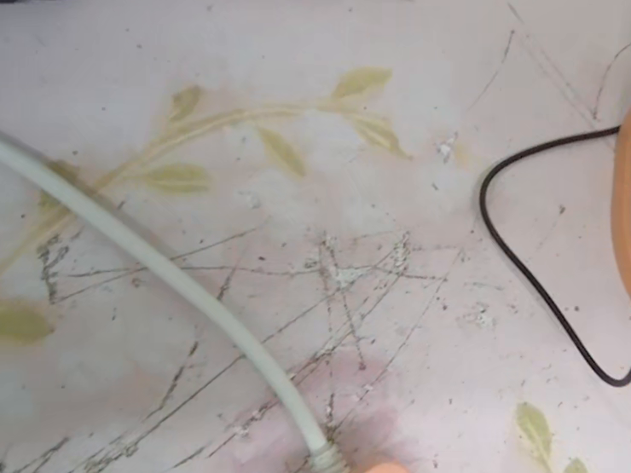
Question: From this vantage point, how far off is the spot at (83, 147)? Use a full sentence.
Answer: The camera sees the spot at (83, 147) at a depth of 25.8 centimeters.

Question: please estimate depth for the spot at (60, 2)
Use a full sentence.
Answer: The spot at (60, 2) sits 27.4 centimeters from the camera.

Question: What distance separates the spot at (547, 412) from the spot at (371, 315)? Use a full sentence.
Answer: From the spot at (547, 412) to the spot at (371, 315) it is 8.8 centimeters.

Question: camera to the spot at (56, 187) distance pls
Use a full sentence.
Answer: From where the picture was taken, the spot at (56, 187) is about 24.6 centimeters away.

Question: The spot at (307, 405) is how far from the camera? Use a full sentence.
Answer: The distance between the camera and the spot at (307, 405) comes out to 22.3 centimeters.

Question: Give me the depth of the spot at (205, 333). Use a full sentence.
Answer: From the lens, the spot at (205, 333) is about 24.0 centimeters away.

